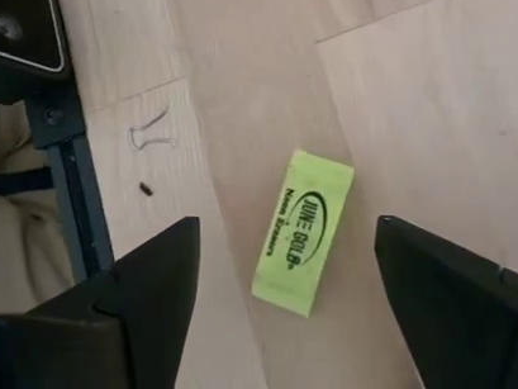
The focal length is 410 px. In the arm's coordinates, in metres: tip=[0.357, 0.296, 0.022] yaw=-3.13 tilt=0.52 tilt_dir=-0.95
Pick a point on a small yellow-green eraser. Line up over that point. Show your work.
Small yellow-green eraser: at (317, 178)
Where the gripper would land: (299, 227)
Offset right in the picture ≈ 0.005 m
Offset up in the picture ≈ 0.015 m
Picture right, in the arm's axes = (cos(yaw), sin(yaw)) = (cos(-3.13), sin(-3.13)) = (-1.000, -0.012)
Picture up, in the arm's axes = (-sin(yaw), cos(yaw)) = (0.012, -1.000)
Move = offset right × picture right + offset up × picture up = 0.005 × (-1.000, -0.012) + 0.015 × (0.012, -1.000) = (-0.005, -0.015) m
New position = tip + move = (0.357, 0.296) + (-0.005, -0.015) = (0.352, 0.281) m
Length of the move = √((-0.005)² + (-0.015)²) = 0.016 m
Lined up before moving (within 0.02 m)? 0.016 < 0.02, so yes
